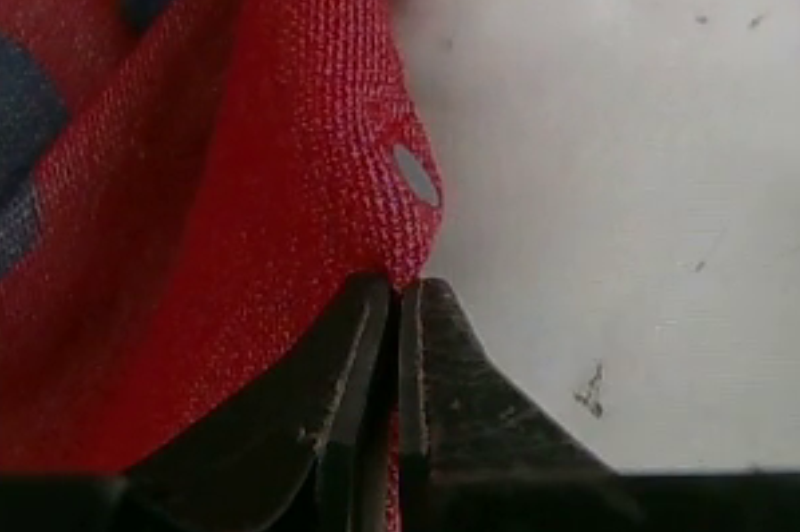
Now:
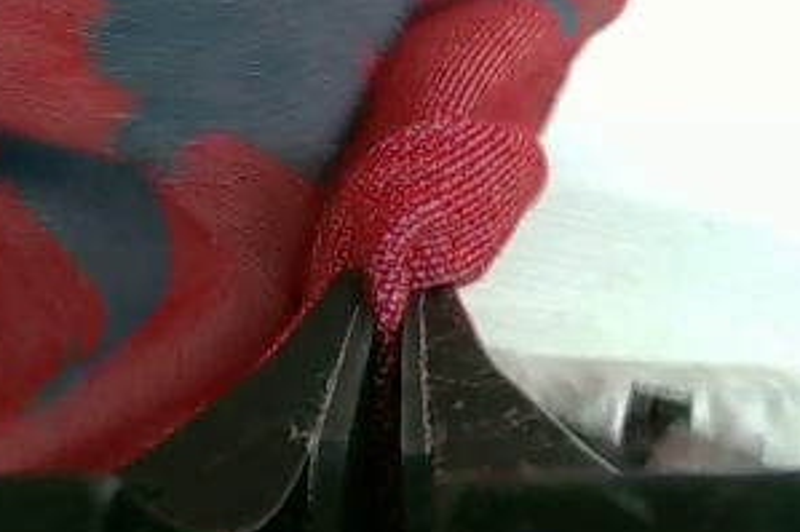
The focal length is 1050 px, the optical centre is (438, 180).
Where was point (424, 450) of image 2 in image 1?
on the gripper
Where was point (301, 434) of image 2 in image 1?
on the gripper
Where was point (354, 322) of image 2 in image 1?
on the gripper
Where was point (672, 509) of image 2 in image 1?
on the gripper
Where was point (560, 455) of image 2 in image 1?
on the gripper
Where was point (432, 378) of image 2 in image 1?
on the gripper
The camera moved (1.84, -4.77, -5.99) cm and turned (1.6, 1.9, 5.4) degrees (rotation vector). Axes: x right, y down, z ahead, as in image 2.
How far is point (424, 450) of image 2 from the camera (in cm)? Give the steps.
Match in image 1: it moves with the camera, so can't triangulate
Estimated depth: about 8.4 cm
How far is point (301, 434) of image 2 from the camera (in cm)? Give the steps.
Match in image 1: it moves with the camera, so can't triangulate
Estimated depth: about 8.7 cm
